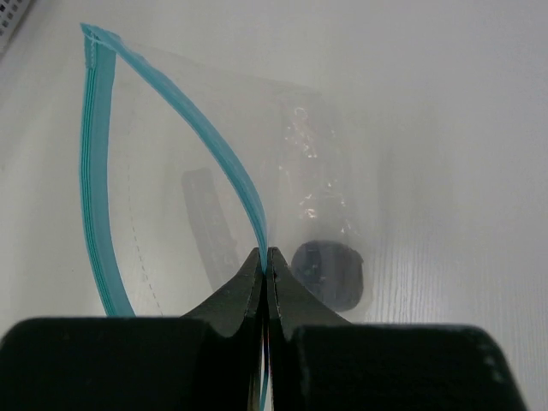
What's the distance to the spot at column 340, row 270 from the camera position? The depth is 297 millimeters.
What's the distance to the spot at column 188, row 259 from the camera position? The depth is 319 millimeters.
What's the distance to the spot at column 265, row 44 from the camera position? The depth is 344 millimeters.
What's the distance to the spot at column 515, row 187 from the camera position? The depth is 291 millimeters.
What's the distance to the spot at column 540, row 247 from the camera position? The depth is 281 millimeters.
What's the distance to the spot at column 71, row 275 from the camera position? The depth is 332 millimeters.
